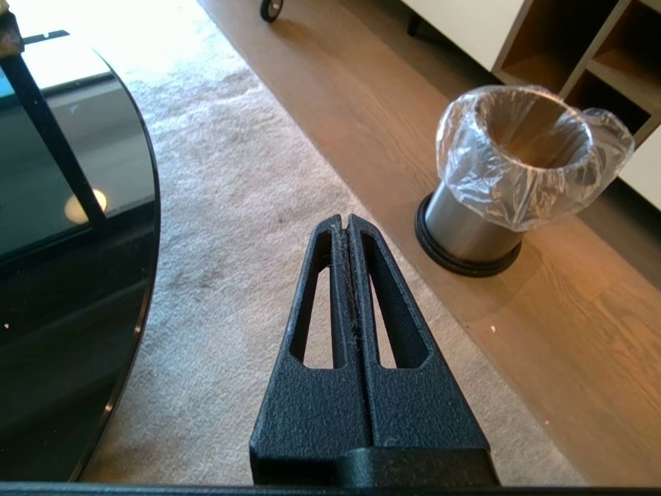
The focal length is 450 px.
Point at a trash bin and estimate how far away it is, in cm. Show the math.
Location: (533, 153)
Edge pixels: (416, 233), (577, 109)
Span in pixels = sqrt((577 - 416)^2 + (233 - 109)^2) = 203 px
True span: about 37.0 cm
Depth = focal length * true span / span in pixels = 450 * 37.0 / 203 = 82.0 cm
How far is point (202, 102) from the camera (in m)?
1.17
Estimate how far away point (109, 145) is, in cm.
46.9
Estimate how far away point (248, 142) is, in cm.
110.4
